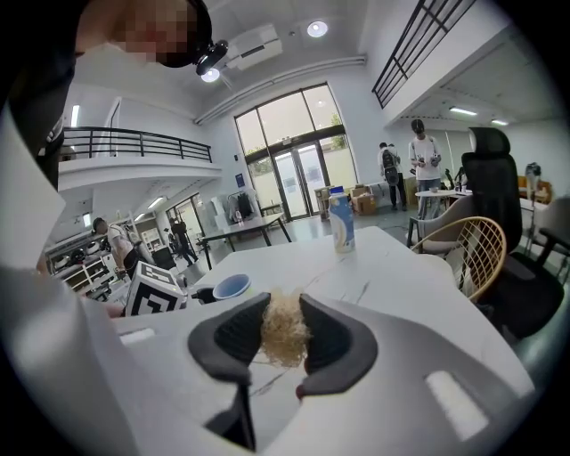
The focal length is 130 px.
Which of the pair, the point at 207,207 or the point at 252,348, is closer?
the point at 252,348

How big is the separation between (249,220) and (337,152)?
3.473 metres

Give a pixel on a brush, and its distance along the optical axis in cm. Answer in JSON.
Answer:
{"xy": [285, 334], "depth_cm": 8.1}

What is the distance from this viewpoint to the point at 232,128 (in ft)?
12.305

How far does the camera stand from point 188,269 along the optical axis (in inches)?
114.66

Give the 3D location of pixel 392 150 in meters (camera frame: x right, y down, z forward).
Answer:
(2.620, -1.912, 2.533)

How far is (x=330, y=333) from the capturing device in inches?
2.47

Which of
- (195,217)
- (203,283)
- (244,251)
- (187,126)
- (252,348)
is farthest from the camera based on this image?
(195,217)

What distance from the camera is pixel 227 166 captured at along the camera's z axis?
4145 millimetres

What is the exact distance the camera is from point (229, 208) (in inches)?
163.27

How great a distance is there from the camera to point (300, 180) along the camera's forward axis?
164.54 inches

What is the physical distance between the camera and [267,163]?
13.634ft

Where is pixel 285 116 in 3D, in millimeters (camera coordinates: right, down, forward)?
(-25, -3608, 3587)

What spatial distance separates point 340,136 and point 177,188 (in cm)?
557.7

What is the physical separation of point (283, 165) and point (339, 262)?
437.6 centimetres

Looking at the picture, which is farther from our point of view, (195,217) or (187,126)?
(195,217)

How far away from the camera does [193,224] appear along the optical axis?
4.702 meters

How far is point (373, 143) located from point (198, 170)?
17.178 feet
